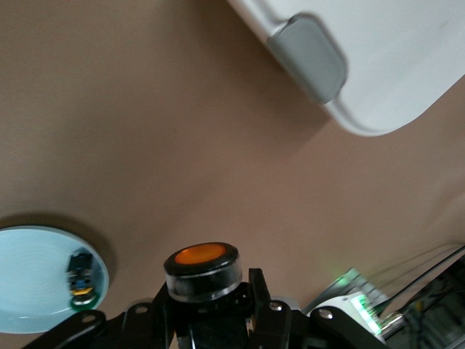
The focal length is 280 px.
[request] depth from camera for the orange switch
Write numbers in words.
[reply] Twelve centimetres
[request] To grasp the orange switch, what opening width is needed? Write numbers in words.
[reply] Three centimetres
